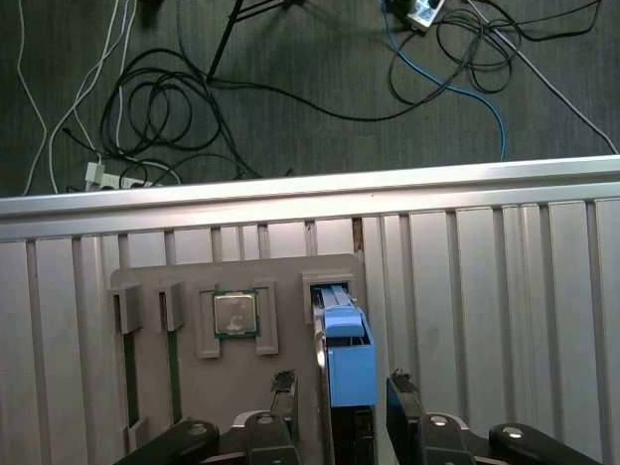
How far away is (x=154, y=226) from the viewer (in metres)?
0.33

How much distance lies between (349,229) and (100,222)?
0.687 feet

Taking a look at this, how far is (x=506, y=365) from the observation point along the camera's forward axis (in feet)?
1.07

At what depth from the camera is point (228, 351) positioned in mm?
319

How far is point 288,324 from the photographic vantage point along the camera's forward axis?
0.32m

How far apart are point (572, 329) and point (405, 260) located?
15.2 cm

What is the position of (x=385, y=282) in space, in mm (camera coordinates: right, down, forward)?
(63, 42, 331)

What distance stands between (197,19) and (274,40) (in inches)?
9.42

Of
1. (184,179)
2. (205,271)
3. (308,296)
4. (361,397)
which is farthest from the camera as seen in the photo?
(184,179)

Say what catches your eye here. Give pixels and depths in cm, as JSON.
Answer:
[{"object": "grey holder", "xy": [280, 279], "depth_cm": 32.0}, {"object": "ribbed metal desk", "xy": [490, 293], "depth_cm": 32.8}, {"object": "disk", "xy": [352, 365], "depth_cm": 17.0}]

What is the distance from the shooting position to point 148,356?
318 mm

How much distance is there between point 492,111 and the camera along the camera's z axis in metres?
1.16

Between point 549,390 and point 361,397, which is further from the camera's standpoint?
point 549,390

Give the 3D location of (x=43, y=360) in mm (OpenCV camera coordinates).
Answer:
(-226, 108, 327)

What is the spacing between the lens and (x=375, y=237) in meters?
0.33

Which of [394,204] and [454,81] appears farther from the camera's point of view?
[454,81]

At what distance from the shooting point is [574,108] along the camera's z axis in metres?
1.16

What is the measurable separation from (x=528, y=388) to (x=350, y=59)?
1.06 m
